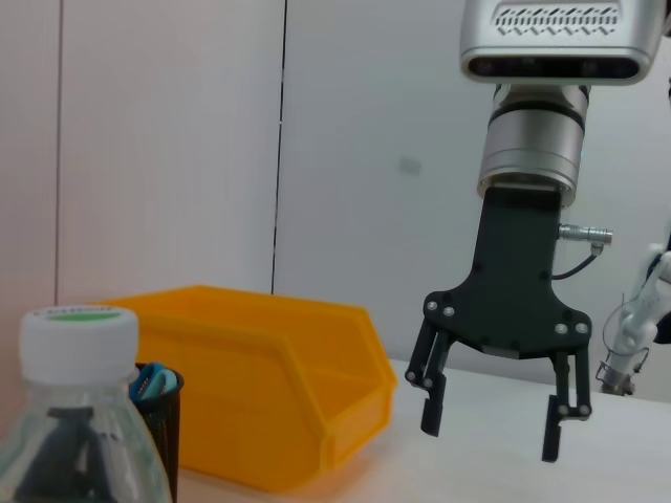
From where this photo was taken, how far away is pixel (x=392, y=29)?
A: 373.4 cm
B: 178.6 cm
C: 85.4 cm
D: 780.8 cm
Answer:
C
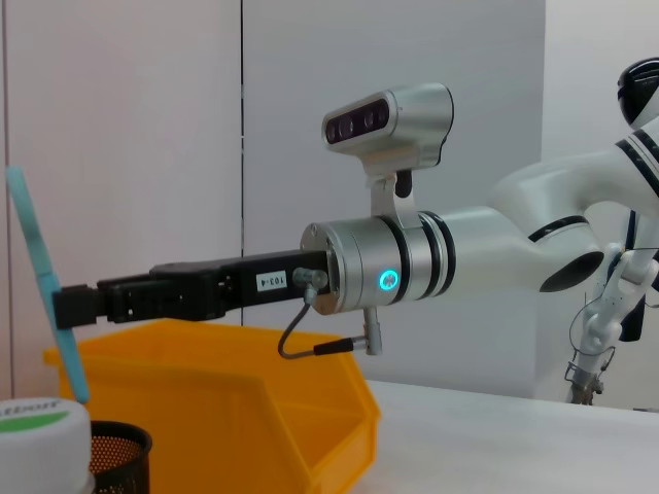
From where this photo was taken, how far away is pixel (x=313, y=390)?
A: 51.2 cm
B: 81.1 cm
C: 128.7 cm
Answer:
A
